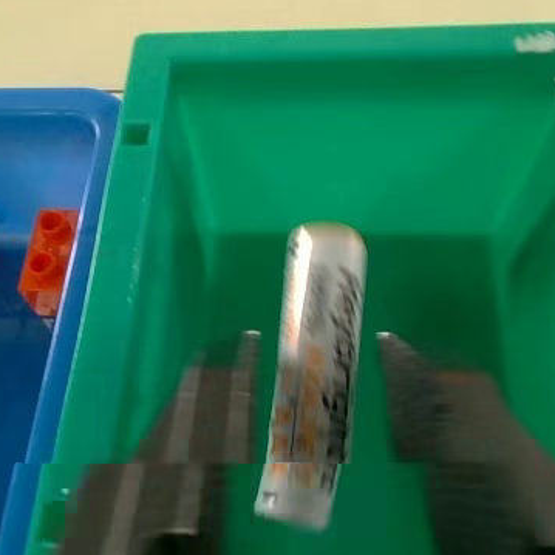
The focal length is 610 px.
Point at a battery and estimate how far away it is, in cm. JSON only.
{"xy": [339, 283], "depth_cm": 12.0}
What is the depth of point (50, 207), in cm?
21.4
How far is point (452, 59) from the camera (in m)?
0.146
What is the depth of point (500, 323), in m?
0.193
